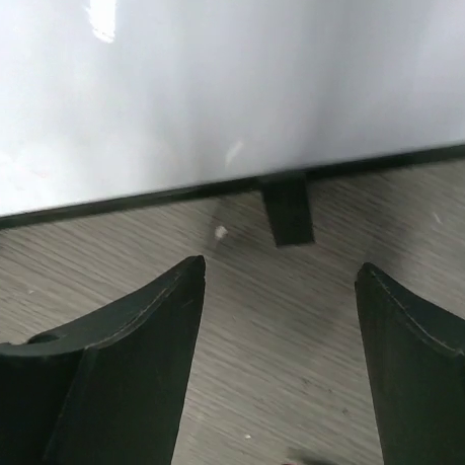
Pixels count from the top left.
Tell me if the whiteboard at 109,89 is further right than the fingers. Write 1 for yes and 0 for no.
0
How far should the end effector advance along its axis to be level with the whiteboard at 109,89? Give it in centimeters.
4.7 cm
